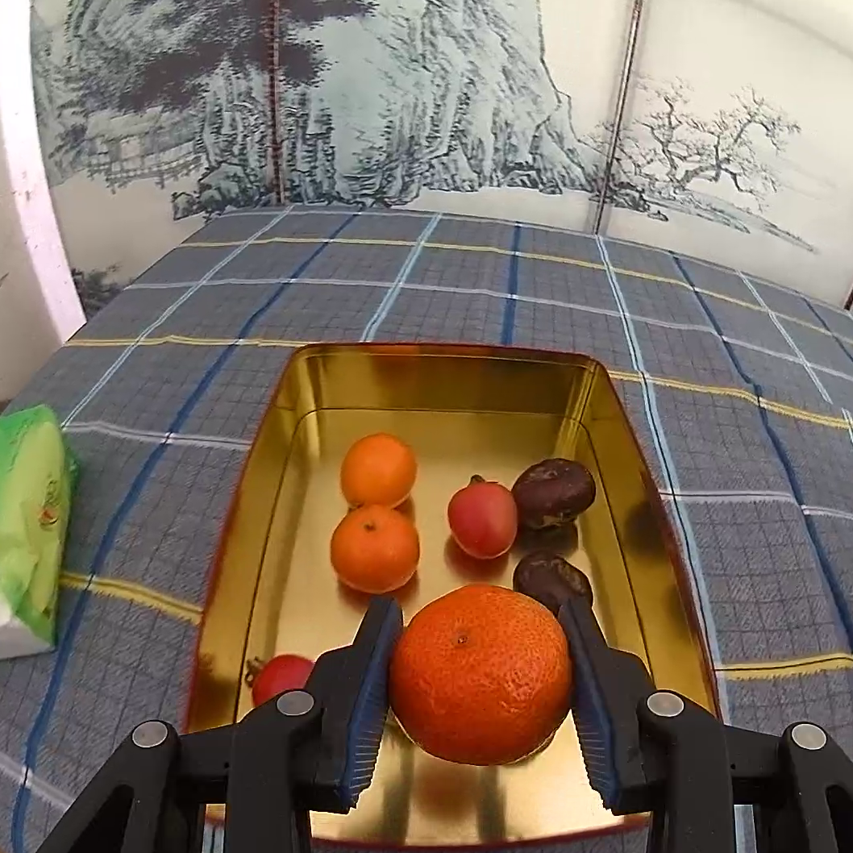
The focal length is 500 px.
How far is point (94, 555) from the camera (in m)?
0.205
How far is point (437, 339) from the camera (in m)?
0.361
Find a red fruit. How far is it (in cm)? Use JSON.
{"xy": [482, 510], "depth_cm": 21.9}
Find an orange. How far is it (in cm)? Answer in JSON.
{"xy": [482, 659], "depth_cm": 8.8}
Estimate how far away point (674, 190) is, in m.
0.618
